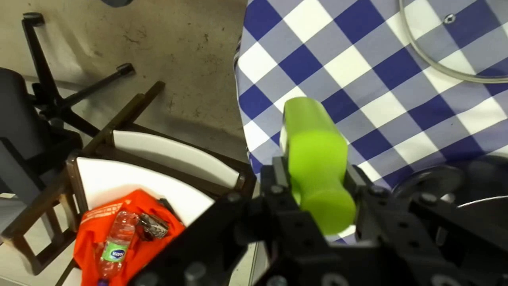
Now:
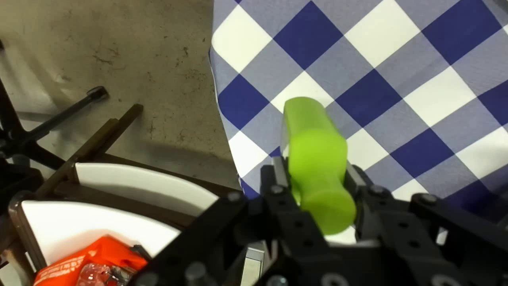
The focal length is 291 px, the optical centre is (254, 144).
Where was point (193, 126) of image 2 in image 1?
[208, 104]
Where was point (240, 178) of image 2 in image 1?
[249, 151]
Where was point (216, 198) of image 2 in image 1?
[225, 167]
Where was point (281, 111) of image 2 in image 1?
[281, 111]
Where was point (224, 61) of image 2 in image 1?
[245, 76]
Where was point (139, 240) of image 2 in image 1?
[165, 195]
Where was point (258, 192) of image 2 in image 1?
[261, 162]
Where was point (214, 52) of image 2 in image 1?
[239, 69]
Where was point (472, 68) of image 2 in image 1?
[403, 93]
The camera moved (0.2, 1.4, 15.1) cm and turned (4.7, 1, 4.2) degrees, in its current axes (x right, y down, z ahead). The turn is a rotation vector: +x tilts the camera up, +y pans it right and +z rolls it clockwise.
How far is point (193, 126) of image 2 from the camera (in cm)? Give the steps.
Same point in image 1: (208, 104)
Lens distortion: small
Corrected for the turn = (208, 104) rotated by (-4.7, -1, -4.2) degrees = (201, 132)
Disparity in x = 201 - 193 = 8 px, too small to triangulate
Estimated depth ≈ 111.5 cm
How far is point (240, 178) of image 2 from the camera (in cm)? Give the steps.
Same point in image 1: (249, 151)
Lens distortion: small
Corrected for the turn = (249, 151) rotated by (-4.7, -1, -4.2) degrees = (245, 176)
Disparity in x = 245 - 240 = 5 px, too small to triangulate
Estimated depth ≈ 33.4 cm
